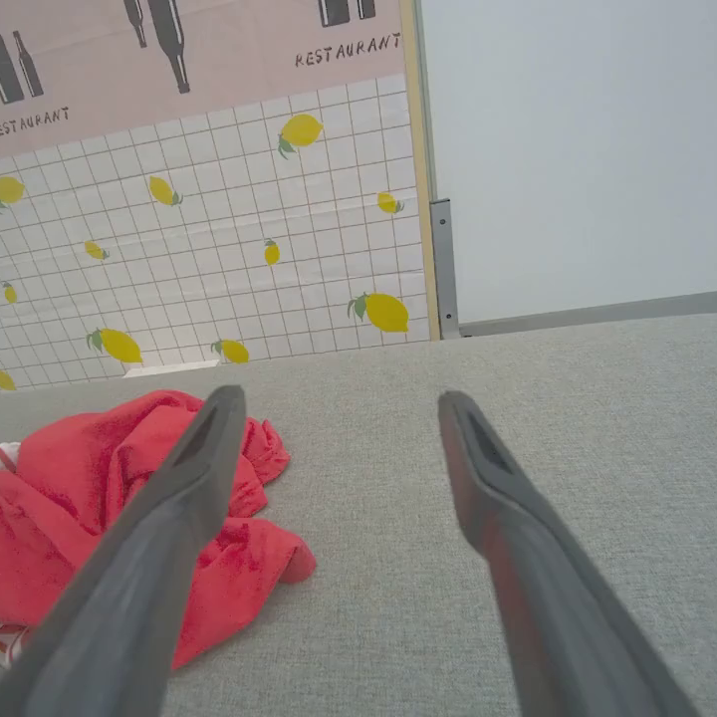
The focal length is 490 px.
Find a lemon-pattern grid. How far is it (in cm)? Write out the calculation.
Position in the image: (152, 212)
Opposite edges: (111, 133), (138, 350)
Apparent span = sqrt((138 - 111)^2 + (350 - 133)^2) = 219 px
Actual span ≈ 43.1 cm
Depth = focal length * actual span / apparent span = 490 * 43.1 / 219 = 96.4 cm
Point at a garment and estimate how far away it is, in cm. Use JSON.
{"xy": [33, 496], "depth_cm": 23.1}
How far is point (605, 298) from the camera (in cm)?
110.8
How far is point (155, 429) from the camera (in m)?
0.283
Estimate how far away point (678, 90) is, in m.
0.916
